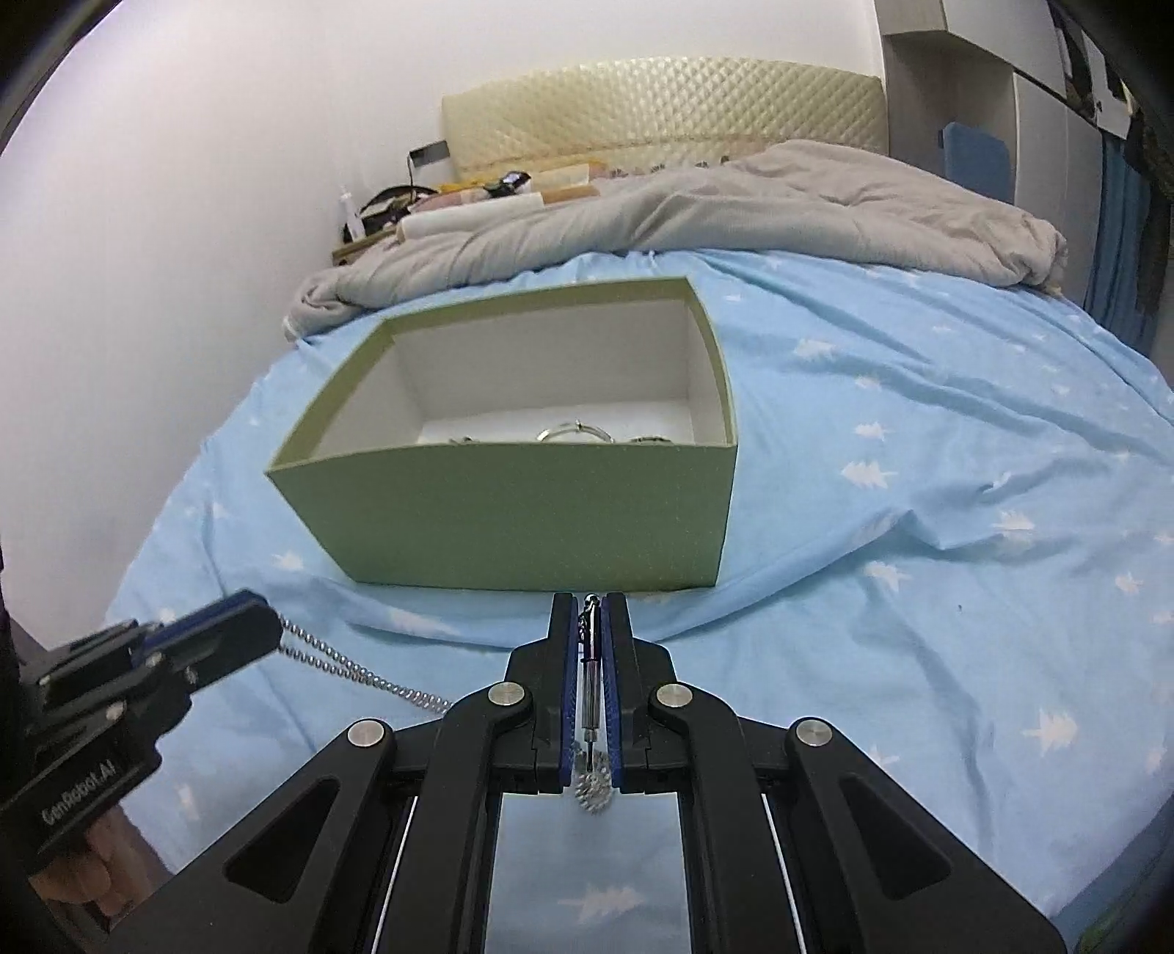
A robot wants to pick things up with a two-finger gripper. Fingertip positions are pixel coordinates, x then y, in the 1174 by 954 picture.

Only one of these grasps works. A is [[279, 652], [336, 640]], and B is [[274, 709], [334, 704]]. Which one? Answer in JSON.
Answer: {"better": "A", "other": "misses"}

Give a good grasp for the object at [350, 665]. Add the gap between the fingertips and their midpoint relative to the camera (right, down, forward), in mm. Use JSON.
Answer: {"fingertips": [[318, 677], [340, 636]], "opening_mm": 25, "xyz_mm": [-126, 82, 187]}

